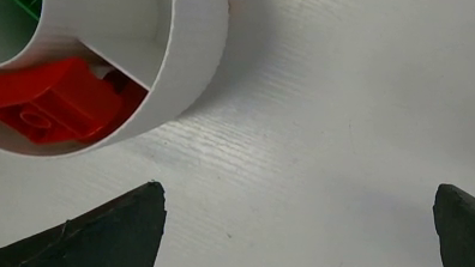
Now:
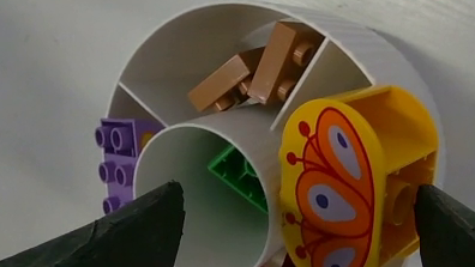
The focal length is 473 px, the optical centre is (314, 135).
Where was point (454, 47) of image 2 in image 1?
out of view
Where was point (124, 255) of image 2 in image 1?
on the gripper
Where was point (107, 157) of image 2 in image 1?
out of view
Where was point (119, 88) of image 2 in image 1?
out of view
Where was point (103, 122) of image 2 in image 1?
out of view
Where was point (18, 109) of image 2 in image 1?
out of view
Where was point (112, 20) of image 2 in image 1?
out of view
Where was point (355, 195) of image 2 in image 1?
moved
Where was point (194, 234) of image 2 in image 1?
out of view
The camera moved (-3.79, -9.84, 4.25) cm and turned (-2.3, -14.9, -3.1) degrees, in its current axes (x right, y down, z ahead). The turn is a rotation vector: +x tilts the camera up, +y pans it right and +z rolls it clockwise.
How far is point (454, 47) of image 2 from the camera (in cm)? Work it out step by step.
Match in image 1: out of view, so can't triangulate
Estimated depth ≈ 23.6 cm
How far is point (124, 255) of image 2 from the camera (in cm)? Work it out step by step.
Match in image 1: it moves with the camera, so can't triangulate
Estimated depth ≈ 10.5 cm
